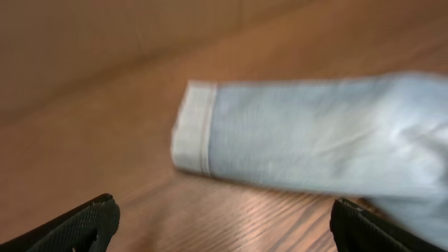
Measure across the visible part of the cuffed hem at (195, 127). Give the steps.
Physical span ≈ 3.5 cm
Opposite edges: (174, 126), (209, 128)
Span in the image = √((209 − 174)² + (128 − 126)²) = 35 px
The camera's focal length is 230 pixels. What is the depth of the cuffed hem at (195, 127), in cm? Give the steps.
Depth = focal length × physical span / span in the image = 230 × 3.5 / 35 = 23.0 cm
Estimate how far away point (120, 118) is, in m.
0.27
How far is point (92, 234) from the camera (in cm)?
7.9
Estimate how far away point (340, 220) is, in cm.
8.9
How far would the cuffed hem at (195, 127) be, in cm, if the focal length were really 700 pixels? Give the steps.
Depth = focal length × physical span / span in the image = 700 × 3.5 / 35 = 70.0 cm
